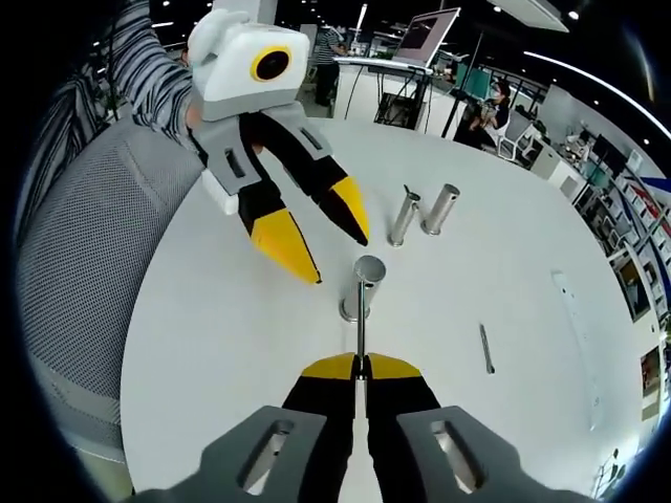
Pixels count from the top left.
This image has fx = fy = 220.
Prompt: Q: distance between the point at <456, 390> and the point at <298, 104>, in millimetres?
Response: about 274 mm

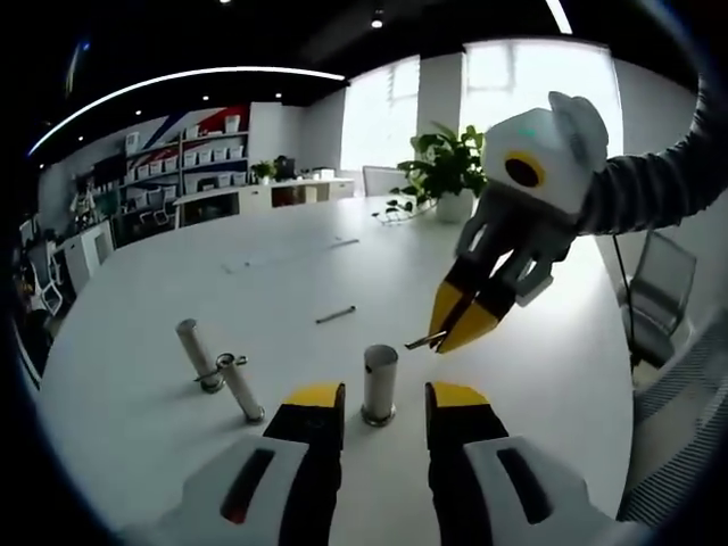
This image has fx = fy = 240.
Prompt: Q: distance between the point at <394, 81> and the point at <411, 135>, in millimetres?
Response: about 1075 mm

